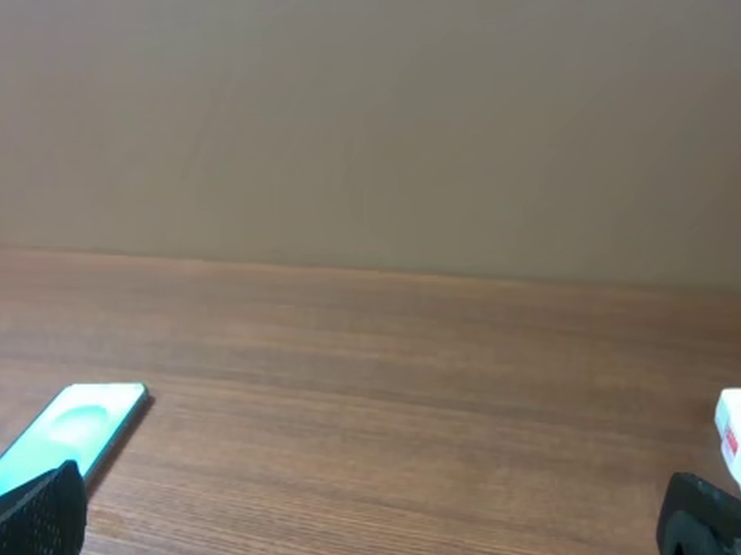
Prompt: The phone — depth? Give it in m.
Response: Depth: 0.413 meters.

Prompt: lateral offset of the phone from the gripper fingers? Give it in m.
Response: My estimate is 0.204 meters left.

